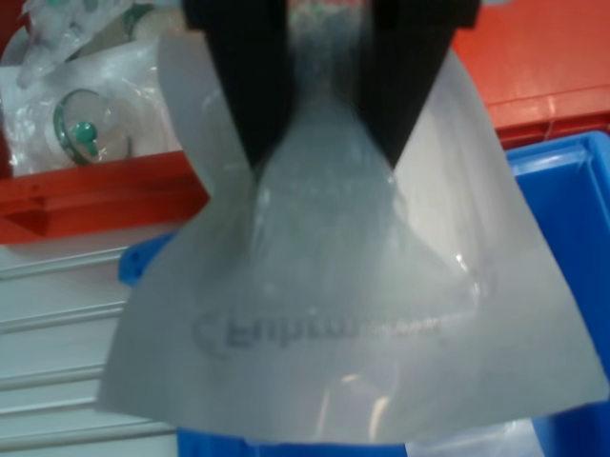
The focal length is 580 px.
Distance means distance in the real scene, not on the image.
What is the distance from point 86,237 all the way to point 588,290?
1.081 feet

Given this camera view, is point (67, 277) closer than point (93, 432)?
No

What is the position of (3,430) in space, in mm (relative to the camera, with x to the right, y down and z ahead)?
(-202, 140, 392)

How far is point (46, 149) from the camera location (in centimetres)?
39.8

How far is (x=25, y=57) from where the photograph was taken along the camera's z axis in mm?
436

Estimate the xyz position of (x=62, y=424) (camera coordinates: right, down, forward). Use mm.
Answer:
(-160, 133, 385)

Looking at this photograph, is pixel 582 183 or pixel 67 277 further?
pixel 67 277

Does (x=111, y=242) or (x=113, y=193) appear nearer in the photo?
(x=113, y=193)

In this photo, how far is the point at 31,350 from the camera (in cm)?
40.7

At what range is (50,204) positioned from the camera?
0.37 meters

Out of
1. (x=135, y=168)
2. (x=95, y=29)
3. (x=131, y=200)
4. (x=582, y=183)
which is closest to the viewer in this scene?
(x=582, y=183)

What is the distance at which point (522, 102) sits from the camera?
0.31 m

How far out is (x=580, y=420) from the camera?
32.0 centimetres

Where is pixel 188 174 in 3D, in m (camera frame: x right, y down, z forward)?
(-0.069, -0.028, 0.340)

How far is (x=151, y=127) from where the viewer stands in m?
0.41

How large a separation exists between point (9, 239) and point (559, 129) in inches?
14.57

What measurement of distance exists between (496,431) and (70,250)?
309 mm

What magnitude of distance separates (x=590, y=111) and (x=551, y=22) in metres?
0.14

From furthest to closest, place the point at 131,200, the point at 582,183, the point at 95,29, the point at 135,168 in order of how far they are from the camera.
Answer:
the point at 95,29, the point at 131,200, the point at 135,168, the point at 582,183

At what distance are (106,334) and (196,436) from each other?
0.13 metres

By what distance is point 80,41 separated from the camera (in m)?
0.41

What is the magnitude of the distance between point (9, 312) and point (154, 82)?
0.642 feet

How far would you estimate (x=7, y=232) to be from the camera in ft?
1.34
